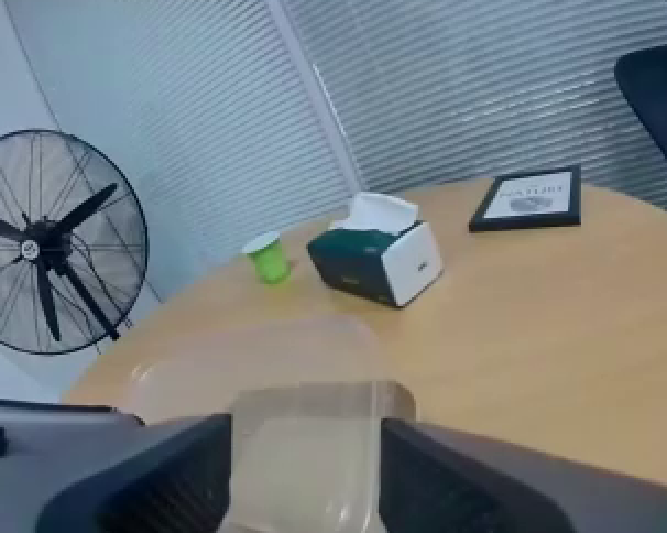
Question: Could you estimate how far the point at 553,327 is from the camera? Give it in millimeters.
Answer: 263 millimeters

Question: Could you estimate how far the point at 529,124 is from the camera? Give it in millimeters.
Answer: 711 millimeters

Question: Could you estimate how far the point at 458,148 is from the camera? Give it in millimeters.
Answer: 788 millimeters

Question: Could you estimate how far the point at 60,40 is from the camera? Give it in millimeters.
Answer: 865 millimeters

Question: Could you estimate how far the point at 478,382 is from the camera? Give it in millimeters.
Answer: 250 millimeters

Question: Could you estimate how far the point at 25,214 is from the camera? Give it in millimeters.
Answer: 805 millimeters

